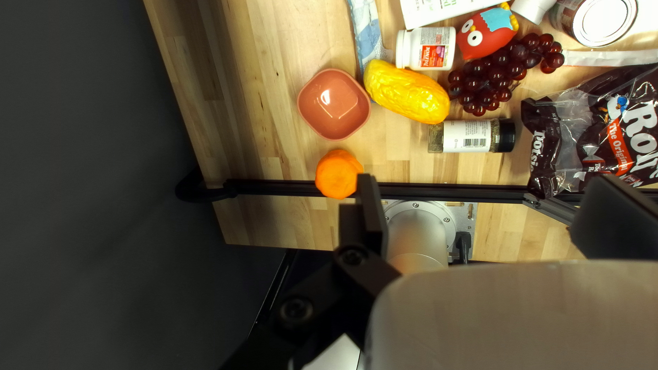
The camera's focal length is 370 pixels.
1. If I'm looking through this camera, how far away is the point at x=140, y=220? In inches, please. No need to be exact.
22 inches
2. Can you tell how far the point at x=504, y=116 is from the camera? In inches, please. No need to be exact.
19 inches
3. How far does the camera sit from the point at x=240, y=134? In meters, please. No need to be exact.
0.60 meters
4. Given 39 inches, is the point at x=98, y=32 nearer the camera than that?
yep
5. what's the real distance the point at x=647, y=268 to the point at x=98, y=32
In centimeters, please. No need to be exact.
60 centimeters
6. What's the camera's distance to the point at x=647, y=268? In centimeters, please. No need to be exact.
8 centimeters
